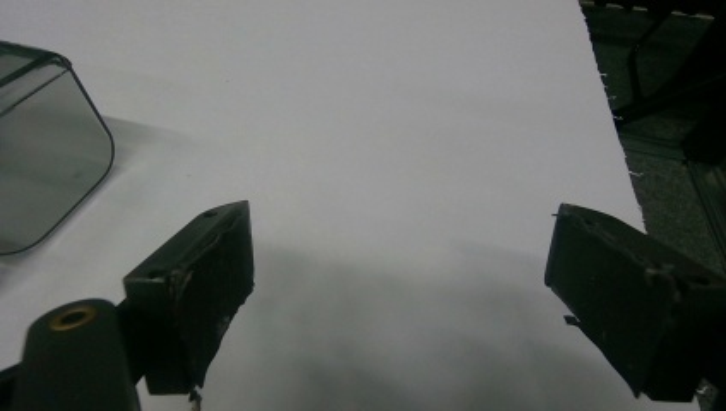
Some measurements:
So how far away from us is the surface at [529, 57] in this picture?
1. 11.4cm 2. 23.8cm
2.
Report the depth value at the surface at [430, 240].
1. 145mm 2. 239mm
1.
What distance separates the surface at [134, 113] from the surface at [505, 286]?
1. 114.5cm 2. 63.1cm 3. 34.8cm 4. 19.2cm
4.
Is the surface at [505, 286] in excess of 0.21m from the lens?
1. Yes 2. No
2.
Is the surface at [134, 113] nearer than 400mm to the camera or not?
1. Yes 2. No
1.
